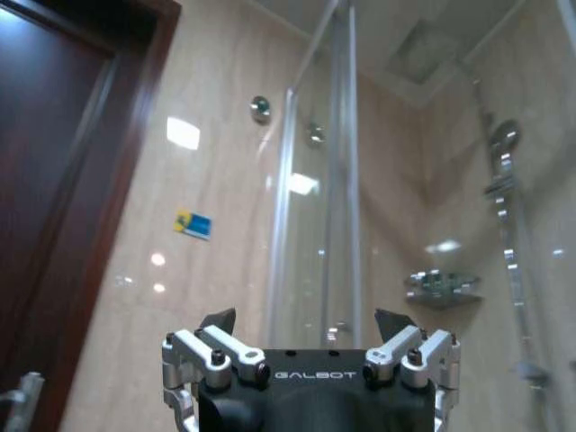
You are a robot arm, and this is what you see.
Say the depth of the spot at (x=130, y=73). ~124.5 centimeters
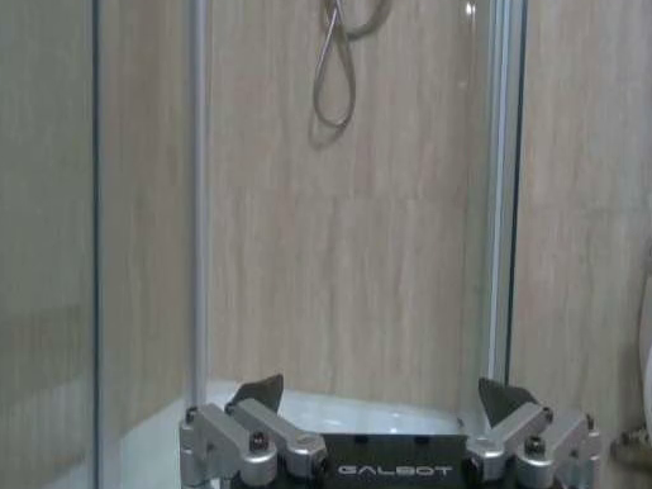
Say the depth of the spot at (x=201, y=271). ~48.1 centimeters
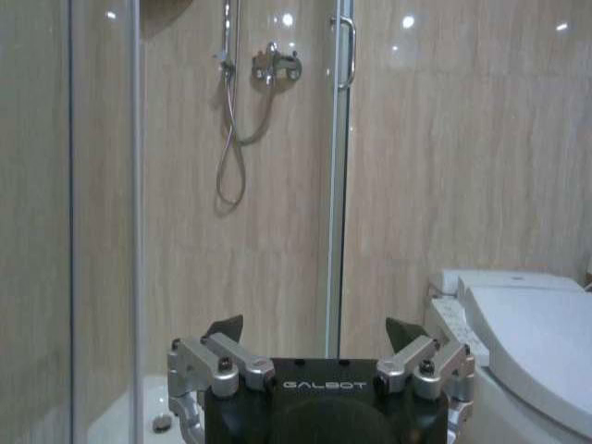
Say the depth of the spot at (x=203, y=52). ~130.1 centimeters
